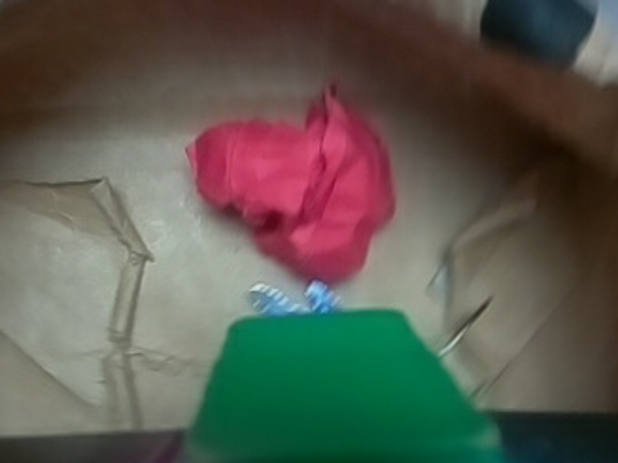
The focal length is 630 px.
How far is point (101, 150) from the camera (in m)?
0.18
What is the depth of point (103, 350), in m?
0.18
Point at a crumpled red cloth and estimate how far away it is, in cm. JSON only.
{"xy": [297, 186], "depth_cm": 15.5}
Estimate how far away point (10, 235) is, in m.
0.17
